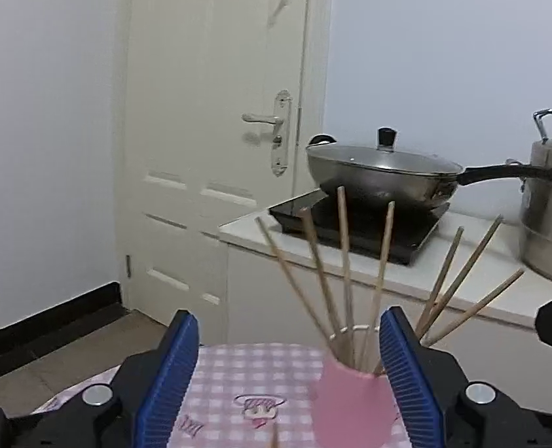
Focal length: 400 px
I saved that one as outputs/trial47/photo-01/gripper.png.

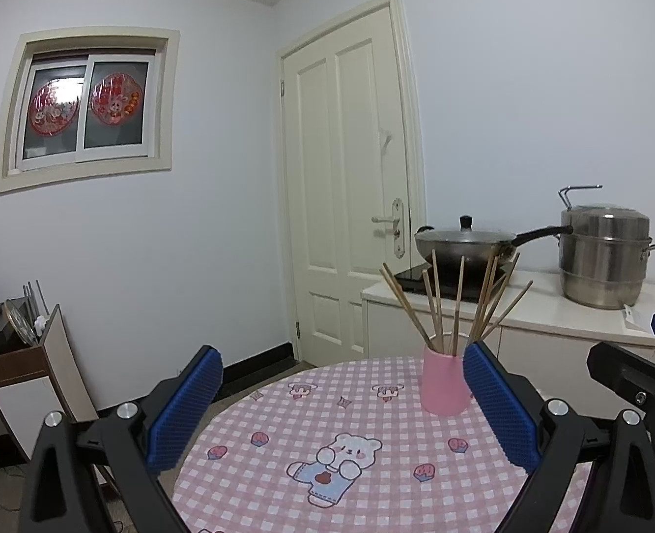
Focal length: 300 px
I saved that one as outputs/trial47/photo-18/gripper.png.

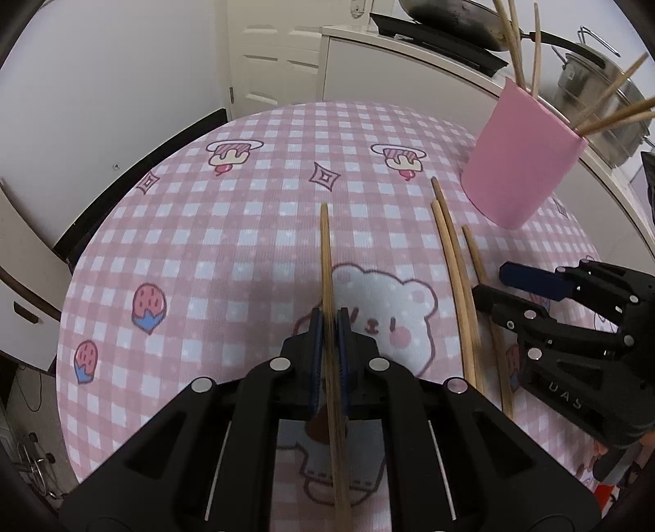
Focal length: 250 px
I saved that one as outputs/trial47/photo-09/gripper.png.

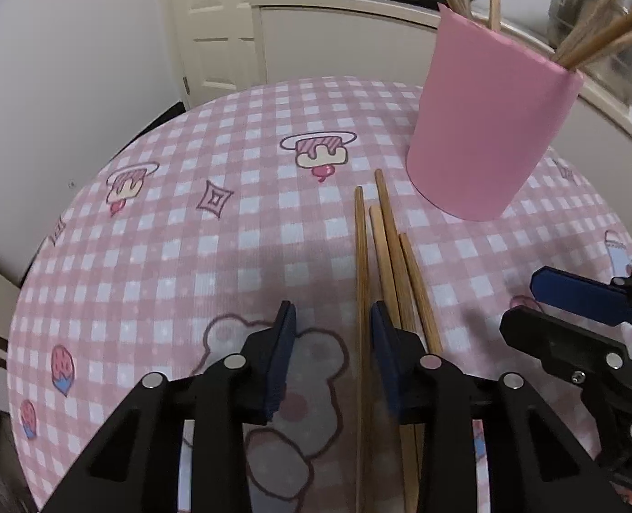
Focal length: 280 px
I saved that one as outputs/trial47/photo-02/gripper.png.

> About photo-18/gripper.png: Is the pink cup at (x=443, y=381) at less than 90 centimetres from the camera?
Yep
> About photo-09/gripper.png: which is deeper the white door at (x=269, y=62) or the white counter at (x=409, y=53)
The white door
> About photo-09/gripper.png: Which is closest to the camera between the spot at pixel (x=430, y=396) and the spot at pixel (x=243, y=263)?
The spot at pixel (x=430, y=396)
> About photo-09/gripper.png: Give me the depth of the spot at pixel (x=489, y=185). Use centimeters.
Around 16.9 centimetres
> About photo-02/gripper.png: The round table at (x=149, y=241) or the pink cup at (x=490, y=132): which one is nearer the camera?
The pink cup
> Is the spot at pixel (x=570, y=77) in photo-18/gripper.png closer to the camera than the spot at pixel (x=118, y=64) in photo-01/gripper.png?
Yep
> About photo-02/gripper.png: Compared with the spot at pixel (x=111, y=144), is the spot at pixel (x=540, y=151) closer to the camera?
Yep
